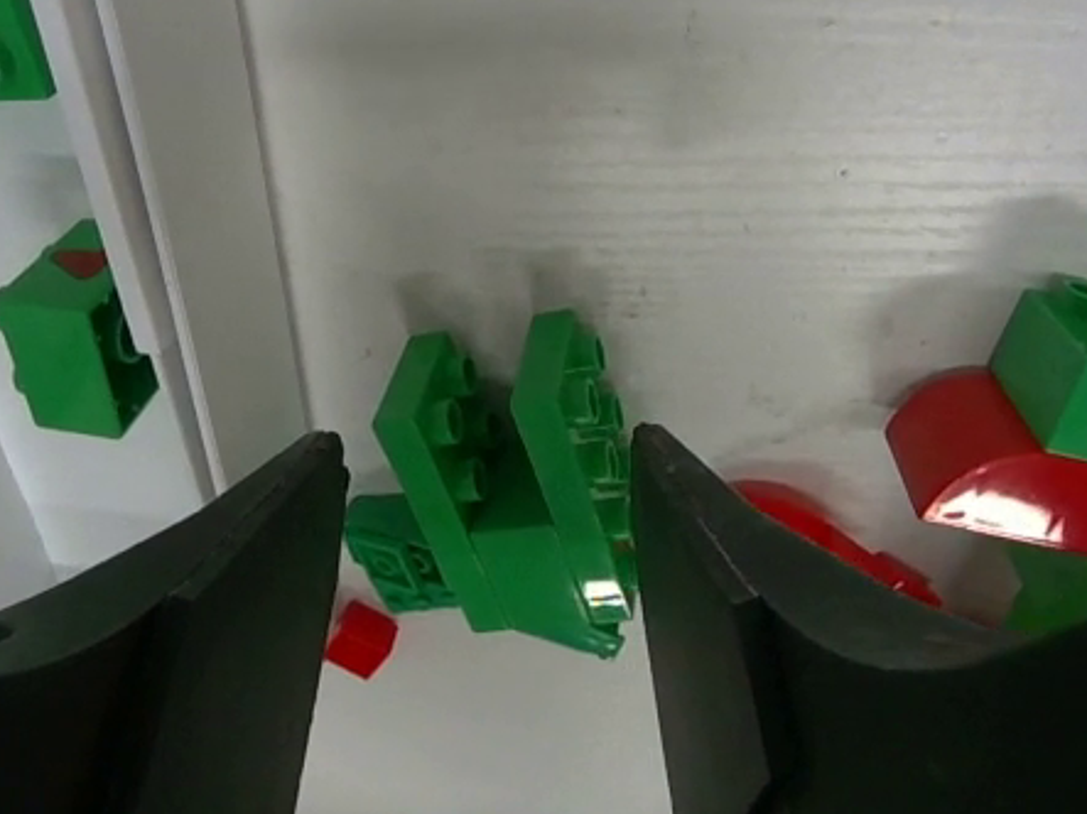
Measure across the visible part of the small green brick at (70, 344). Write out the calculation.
True size ≈ 3.8 cm
Edge pixels: (37, 261), (109, 438)
Apparent size = sqrt((109 - 37)^2 + (438 - 261)^2) = 191 px
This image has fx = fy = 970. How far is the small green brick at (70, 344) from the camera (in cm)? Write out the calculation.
Depth = focal length * true size / apparent size = 970 * 3.8 / 191 = 19.3 cm
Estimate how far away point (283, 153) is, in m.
0.197
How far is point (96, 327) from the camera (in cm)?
18.0
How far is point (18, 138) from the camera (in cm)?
19.6
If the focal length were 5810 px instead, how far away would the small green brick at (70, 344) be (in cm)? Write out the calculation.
Depth = focal length * true size / apparent size = 5810 * 3.8 / 191 = 115.6 cm
